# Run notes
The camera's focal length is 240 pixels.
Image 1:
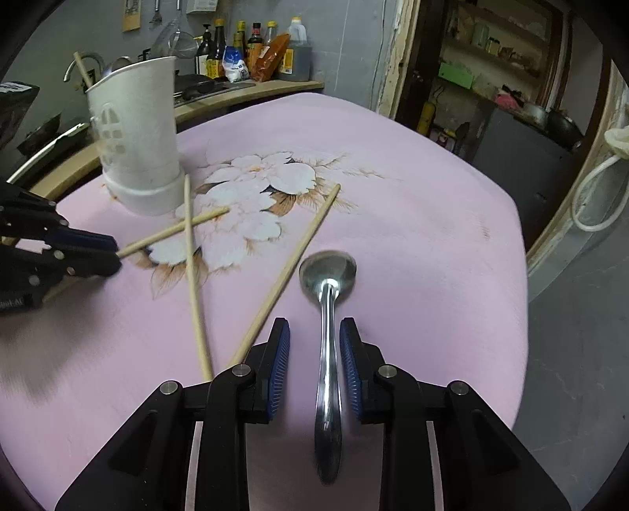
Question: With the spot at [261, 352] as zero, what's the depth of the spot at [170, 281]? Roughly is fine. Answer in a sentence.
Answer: Measured from the camera, the spot at [170, 281] sits behind the spot at [261, 352] by 44 mm.

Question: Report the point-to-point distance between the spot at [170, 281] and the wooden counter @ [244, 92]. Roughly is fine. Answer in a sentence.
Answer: The vector from the spot at [170, 281] to the wooden counter @ [244, 92] has a length of 574 mm.

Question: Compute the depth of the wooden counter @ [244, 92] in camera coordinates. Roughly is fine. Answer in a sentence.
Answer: The wooden counter @ [244, 92] has a depth from the camera of 489 mm.

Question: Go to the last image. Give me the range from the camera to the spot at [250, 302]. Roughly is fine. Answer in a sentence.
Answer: The spot at [250, 302] appears at a camera distance of 135 mm.

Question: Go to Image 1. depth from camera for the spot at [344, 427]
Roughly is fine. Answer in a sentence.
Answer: Seen from the camera, the spot at [344, 427] lies at a depth of 92 mm.

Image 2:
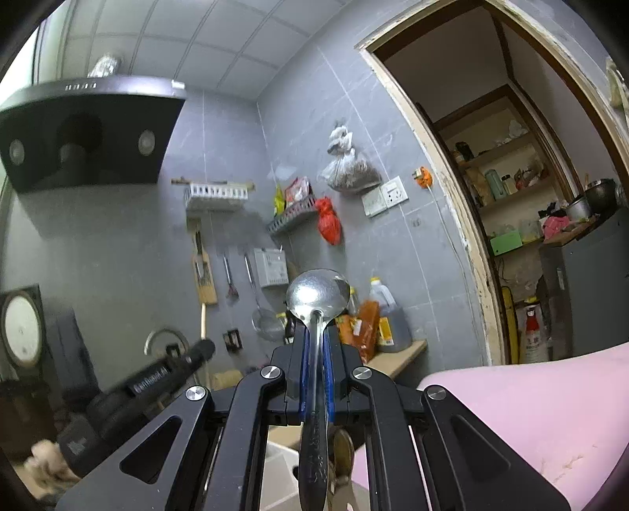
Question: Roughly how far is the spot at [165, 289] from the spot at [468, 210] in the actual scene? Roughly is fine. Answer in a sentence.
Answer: distance from the spot at [165, 289] to the spot at [468, 210] is roughly 1041 mm

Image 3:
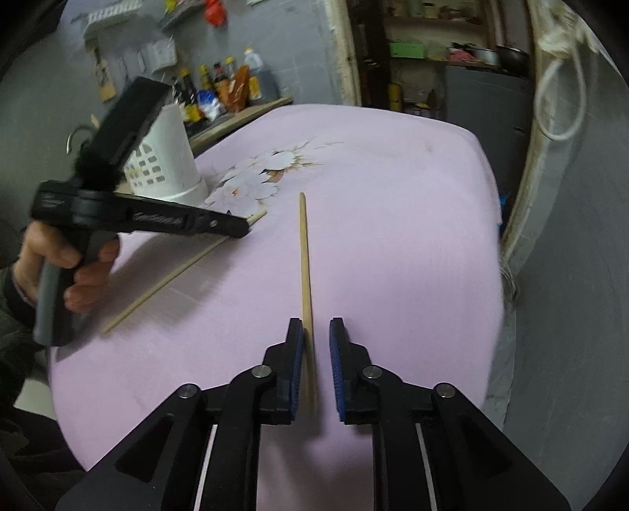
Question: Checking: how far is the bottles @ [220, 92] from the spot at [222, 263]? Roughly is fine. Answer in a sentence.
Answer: Measured point to point, the bottles @ [220, 92] and the spot at [222, 263] are 1005 mm apart.

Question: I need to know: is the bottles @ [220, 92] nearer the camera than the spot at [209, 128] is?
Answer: no

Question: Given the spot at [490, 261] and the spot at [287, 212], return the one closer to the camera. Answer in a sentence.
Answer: Depth-wise, of the spot at [490, 261] and the spot at [287, 212], the nearer is the spot at [490, 261].

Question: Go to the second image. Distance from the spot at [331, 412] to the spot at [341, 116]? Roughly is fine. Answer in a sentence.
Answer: The straight-line distance between the spot at [341, 116] and the spot at [331, 412] is 1058 mm.

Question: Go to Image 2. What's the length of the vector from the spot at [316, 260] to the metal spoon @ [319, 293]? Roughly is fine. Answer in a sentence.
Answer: The spot at [316, 260] and the metal spoon @ [319, 293] sit about 938 mm from each other.

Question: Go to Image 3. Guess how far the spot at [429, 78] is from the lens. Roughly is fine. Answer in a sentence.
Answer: The spot at [429, 78] appears at a camera distance of 1330 mm.

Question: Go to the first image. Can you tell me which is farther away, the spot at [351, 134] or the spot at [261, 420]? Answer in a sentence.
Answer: As for the spot at [351, 134] and the spot at [261, 420], the farther away is the spot at [351, 134].

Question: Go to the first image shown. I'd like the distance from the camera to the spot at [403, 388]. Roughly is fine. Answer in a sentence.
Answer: The distance from the camera to the spot at [403, 388] is 68 mm.

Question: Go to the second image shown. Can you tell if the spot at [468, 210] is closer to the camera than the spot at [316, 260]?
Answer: yes

